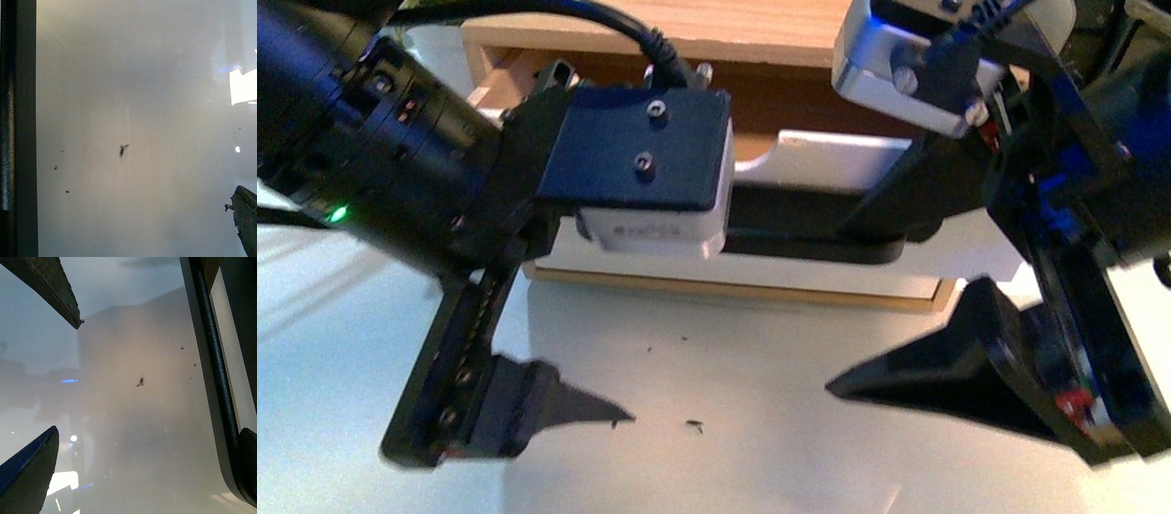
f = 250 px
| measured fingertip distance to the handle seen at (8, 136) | 5.1 cm |
